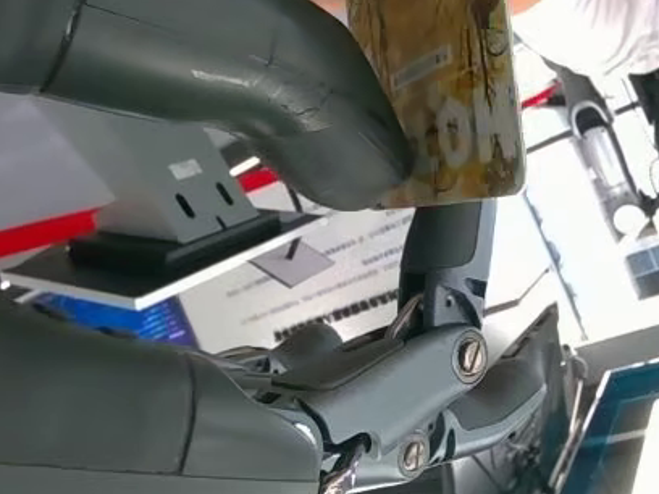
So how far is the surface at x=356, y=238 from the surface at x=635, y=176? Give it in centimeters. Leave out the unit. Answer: 411.0
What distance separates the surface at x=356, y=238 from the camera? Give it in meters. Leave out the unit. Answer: 5.844
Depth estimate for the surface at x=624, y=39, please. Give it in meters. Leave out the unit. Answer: 0.682
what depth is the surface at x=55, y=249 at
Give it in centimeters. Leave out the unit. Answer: 125.7
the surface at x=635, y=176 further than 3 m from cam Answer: no
